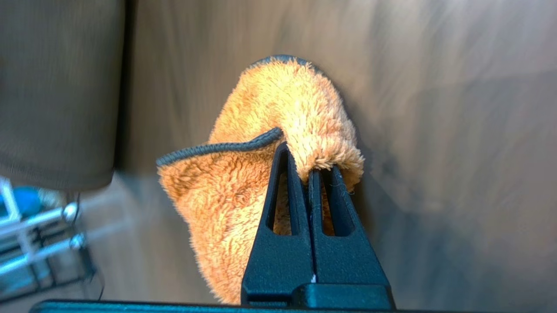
**nearer the camera? point [77, 210] or the cloth near [278, 100]**
The cloth near [278, 100].

**Work out how far point [225, 37] is from the cloth near [278, 100]. (in m)**
0.09 m.

**Depth difference? point [225, 37] vs. point [517, 219]. (in m)**
0.09 m.

